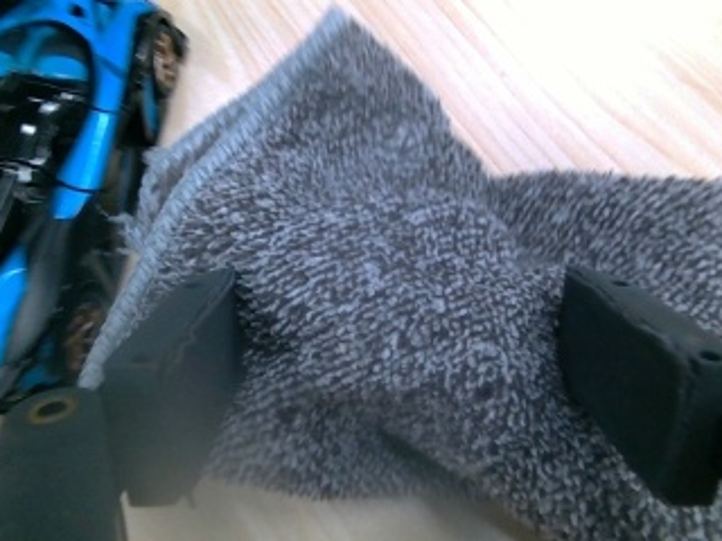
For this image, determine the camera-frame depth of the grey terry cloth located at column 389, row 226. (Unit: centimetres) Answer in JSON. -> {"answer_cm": 10.1}
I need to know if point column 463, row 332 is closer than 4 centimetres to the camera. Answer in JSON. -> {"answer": false}
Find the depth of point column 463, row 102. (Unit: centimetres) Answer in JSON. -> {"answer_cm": 16.9}
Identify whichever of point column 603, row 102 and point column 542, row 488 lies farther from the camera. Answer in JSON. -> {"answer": "point column 603, row 102"}
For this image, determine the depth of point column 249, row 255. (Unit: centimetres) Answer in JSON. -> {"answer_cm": 9.7}
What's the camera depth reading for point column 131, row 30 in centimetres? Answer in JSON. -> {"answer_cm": 14.2}
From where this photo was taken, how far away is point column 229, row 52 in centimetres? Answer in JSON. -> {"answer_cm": 17.3}
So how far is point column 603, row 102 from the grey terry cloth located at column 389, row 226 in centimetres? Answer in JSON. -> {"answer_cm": 11.8}
